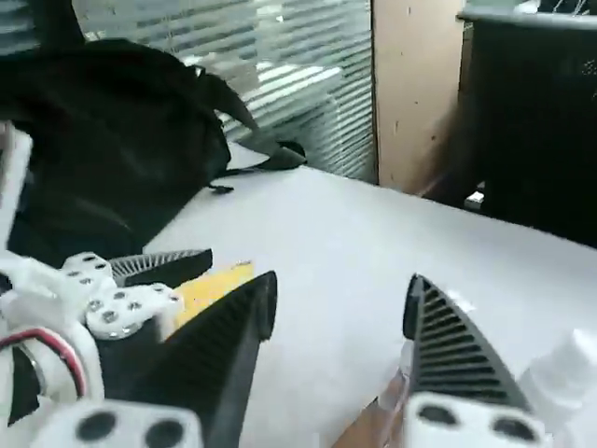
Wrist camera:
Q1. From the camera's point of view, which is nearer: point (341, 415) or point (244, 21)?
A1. point (341, 415)

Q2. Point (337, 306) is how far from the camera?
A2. 15.2 inches

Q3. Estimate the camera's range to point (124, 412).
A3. 2.9 inches

